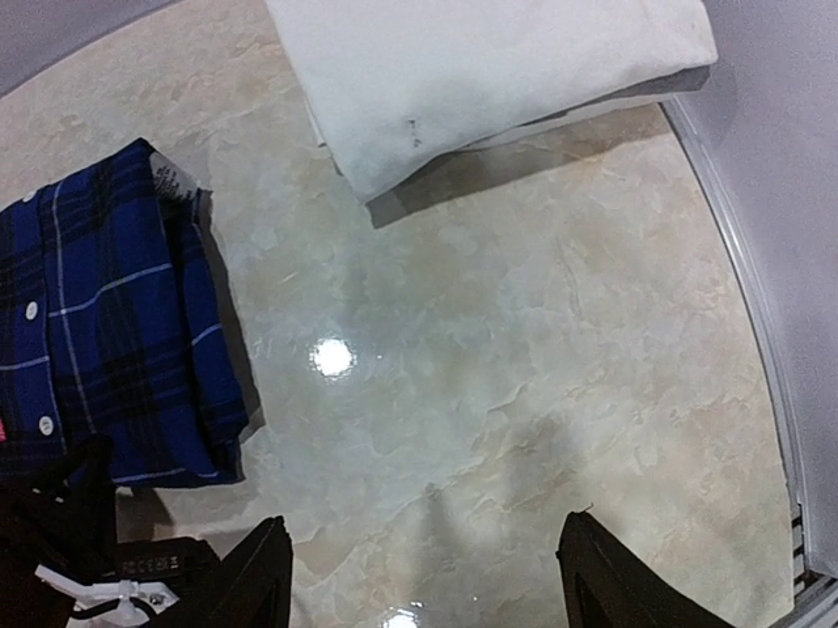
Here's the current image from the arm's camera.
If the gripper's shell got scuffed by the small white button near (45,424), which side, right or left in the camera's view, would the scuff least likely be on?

right

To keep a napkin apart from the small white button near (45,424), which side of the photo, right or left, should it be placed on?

right

